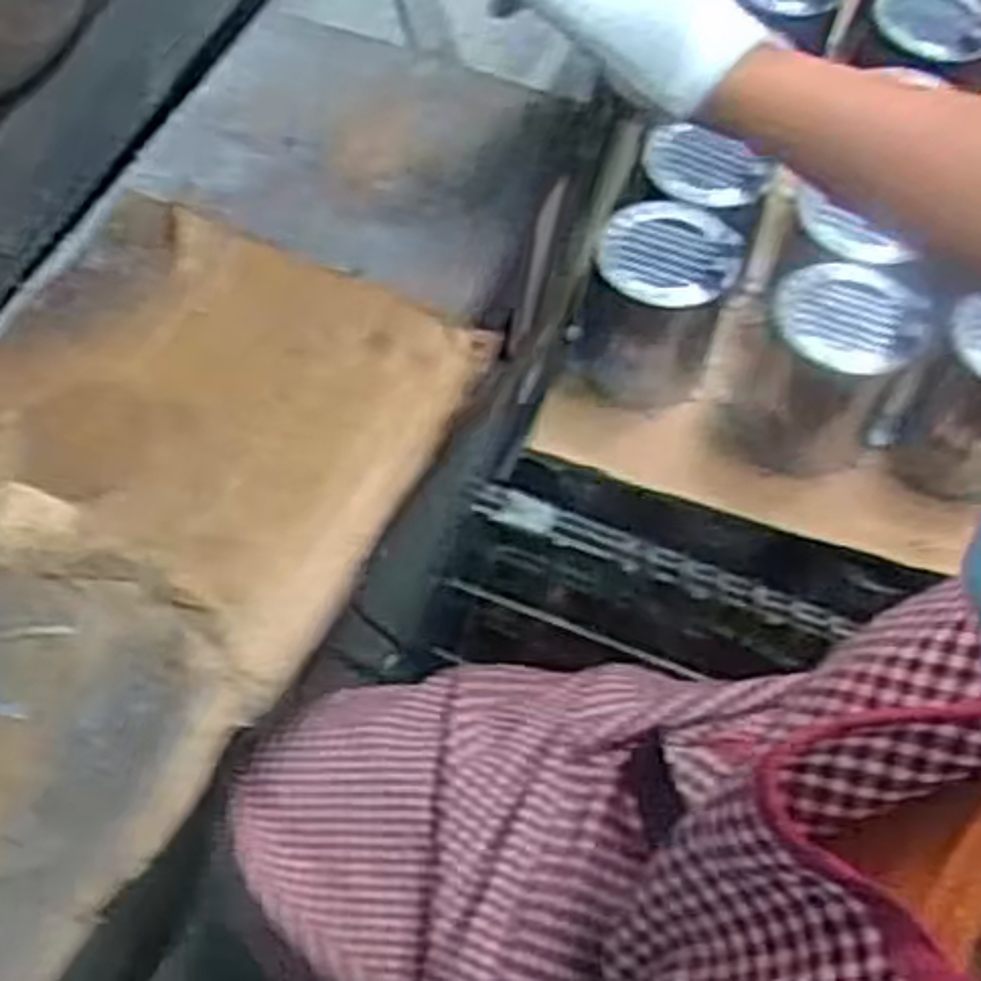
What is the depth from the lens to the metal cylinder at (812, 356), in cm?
80.9
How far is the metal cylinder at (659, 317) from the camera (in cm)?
84.6
